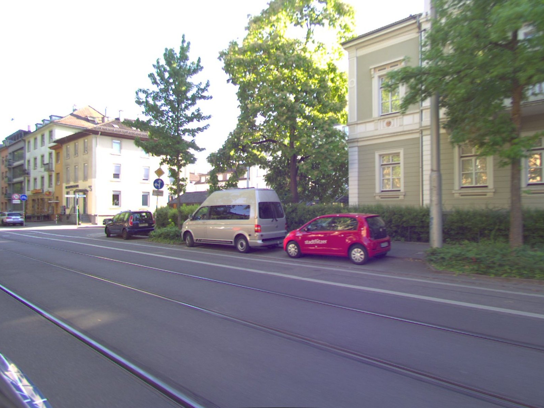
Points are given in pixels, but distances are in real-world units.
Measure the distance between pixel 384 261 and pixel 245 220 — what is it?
5196mm

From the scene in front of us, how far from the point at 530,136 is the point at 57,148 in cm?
5117

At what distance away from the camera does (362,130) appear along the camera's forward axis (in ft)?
55.7

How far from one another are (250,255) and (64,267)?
5.67 metres

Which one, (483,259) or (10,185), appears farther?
(10,185)

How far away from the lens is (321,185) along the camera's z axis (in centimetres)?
2414

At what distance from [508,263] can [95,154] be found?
3921cm

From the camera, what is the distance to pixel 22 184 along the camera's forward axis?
58.8 meters

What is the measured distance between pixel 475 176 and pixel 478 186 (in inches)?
16.0

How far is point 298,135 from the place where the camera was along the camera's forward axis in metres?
17.4

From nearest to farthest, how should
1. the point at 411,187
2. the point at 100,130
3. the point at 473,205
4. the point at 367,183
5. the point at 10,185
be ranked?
the point at 473,205
the point at 411,187
the point at 367,183
the point at 100,130
the point at 10,185

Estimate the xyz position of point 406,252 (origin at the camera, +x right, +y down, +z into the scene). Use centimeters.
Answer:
(447, 158, 1118)

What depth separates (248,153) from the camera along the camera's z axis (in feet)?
71.7

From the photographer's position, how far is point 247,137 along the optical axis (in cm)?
2057

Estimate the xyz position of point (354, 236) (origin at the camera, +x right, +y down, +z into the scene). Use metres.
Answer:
(2.43, 0.94, 9.96)

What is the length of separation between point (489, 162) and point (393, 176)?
4078mm

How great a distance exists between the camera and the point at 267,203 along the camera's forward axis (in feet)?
42.5

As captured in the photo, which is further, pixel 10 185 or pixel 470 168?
pixel 10 185

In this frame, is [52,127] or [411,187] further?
[52,127]

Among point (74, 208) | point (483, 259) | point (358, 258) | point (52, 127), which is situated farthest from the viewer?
point (52, 127)

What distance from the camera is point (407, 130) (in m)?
15.3

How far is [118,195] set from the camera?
3912cm

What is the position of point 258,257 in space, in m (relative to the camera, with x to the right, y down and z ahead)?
(-0.44, 1.79, 11.77)
